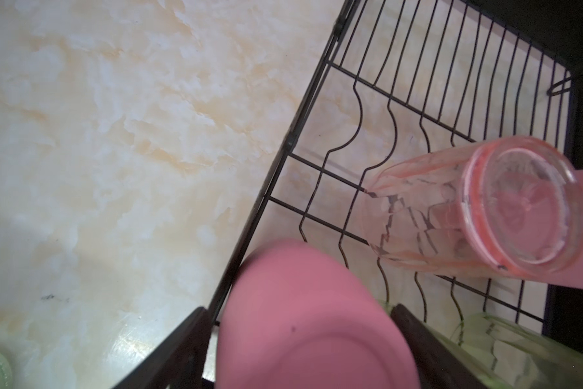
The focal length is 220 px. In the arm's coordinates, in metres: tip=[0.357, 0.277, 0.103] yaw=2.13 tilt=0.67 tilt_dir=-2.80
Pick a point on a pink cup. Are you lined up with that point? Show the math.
Pink cup: pixel (307, 332)
Where the gripper would land if it went straight down: (295, 319)
Error right in the image ≈ -0.003 m
Error up in the image ≈ 0.009 m (as if seen from straight overhead; perspective puts the point's pixel below the landing spot)
Image right, in the arm's axes = (cos(yaw), sin(yaw)) = (cos(2.13), sin(2.13)) = (-0.531, 0.848)
Image up, in the arm's axes = (-sin(yaw), cos(yaw)) = (-0.848, -0.531)
Move = error right * image right + error up * image up = -0.003 * (-0.531, 0.848) + 0.009 * (-0.848, -0.531) = (-0.006, -0.007) m
New position = tip + move = (0.357, 0.277) + (-0.006, -0.007) = (0.351, 0.270) m
Length of the move = sqrt((-0.006)^2 + (-0.007)^2) = 0.009 m
Lined up (within 0.02 m)? 0.009 < 0.02, so yes
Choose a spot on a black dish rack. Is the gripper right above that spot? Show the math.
Black dish rack: pixel (554, 54)
Where the gripper would land if it went straight down: (295, 319)
Error right in the image ≈ 0.315 m
Error up in the image ≈ 0.228 m
Image right, in the arm's axes = (cos(yaw), sin(yaw)) = (cos(2.13), sin(2.13)) = (-0.531, 0.848)
Image up, in the arm's axes = (-sin(yaw), cos(yaw)) = (-0.848, -0.531)
Move = error right * image right + error up * image up = 0.315 * (-0.531, 0.848) + 0.228 * (-0.848, -0.531) = (-0.361, 0.146) m
New position = tip + move = (0.357, 0.277) + (-0.361, 0.146) = (-0.004, 0.423) m
Length of the move = sqrt((-0.361)^2 + 0.146^2) = 0.389 m
Lined up (within 0.02 m)? 0.389 >= 0.02, so no
